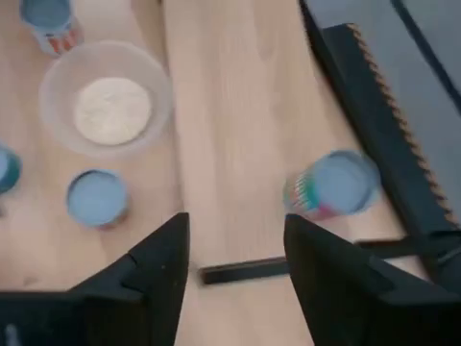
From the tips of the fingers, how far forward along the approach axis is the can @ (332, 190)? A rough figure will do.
0.18 metres

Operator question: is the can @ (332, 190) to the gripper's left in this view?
no

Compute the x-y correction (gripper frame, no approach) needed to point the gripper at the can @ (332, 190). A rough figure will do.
right: 0.11 metres / down: 0.07 metres

